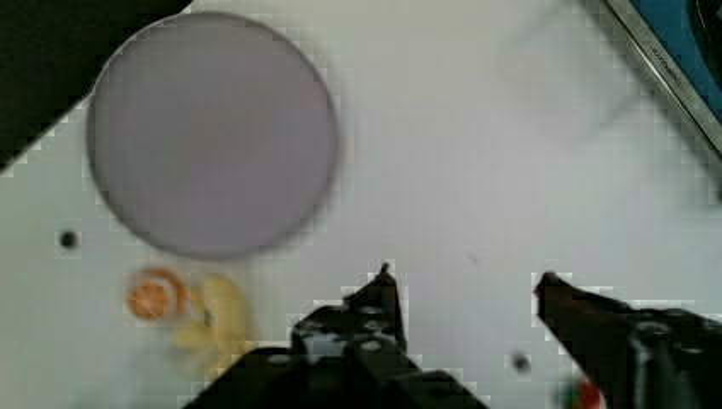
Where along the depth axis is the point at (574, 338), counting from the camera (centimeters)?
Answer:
15.7 cm
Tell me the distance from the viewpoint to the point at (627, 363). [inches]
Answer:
5.0 in
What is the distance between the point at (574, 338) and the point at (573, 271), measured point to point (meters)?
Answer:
0.415 m
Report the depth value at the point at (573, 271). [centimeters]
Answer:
54.3 cm
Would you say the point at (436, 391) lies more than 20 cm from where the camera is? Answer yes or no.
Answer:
no
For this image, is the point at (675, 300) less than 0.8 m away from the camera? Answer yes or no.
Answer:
yes
